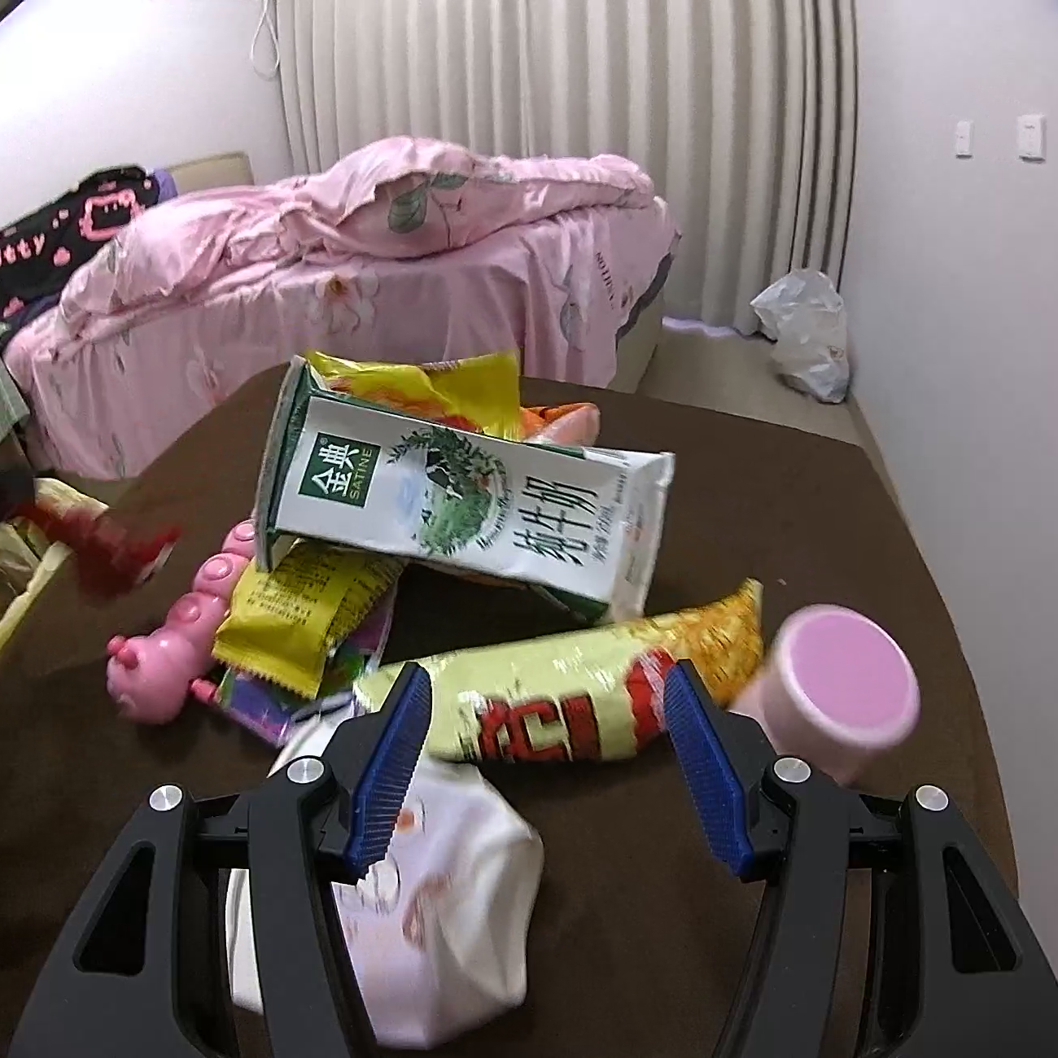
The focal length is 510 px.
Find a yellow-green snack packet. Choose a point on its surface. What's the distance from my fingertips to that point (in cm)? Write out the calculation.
Where the fingertips would meet: pixel (551, 685), depth ~ 12.9 cm
Yellow-green snack packet: pixel (588, 692), depth ~ 15.7 cm
Forward = object depth - fingertip depth = 15.7 - 12.9 = 2.8 cm
Right of the fingertips ~ 1.2 cm
Down from the fingertips ~ 1.1 cm
Straight-line distance = sqrt(forward**2 + right**2 + down**2) = sqrt(2.8**2 + 1.2**2 + 1.1**2) = 3.2 cm
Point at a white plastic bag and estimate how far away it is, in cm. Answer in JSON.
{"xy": [807, 334], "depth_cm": 140.1}
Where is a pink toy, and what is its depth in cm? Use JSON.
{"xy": [172, 644], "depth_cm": 15.7}
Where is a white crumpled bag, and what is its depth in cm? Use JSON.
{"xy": [449, 880], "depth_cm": 10.9}
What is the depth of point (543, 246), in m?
0.474
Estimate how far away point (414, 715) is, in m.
0.102
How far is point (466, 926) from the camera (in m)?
0.098
